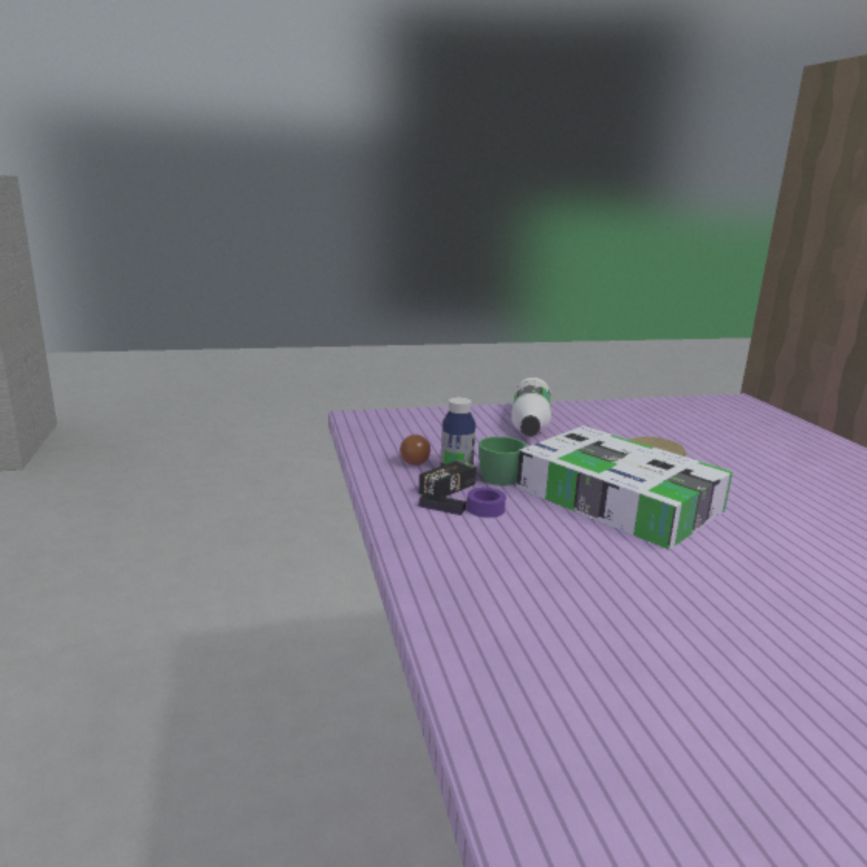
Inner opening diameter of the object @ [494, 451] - 2.3 inches
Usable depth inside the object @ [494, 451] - 1.6 inches
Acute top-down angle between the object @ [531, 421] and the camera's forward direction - 8 degrees
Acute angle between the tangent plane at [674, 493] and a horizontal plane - 0 degrees
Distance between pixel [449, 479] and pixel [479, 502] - 2.6 inches
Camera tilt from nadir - 70 degrees
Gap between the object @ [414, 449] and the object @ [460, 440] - 0.6 inches
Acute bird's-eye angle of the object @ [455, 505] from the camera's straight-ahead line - 69 degrees
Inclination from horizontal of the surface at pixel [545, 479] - 90 degrees
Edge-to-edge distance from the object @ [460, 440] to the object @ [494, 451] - 0.3 inches
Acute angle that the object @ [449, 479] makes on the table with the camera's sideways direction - 46 degrees
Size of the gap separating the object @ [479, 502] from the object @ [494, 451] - 1.8 inches
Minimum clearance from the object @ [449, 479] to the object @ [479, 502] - 1.3 inches
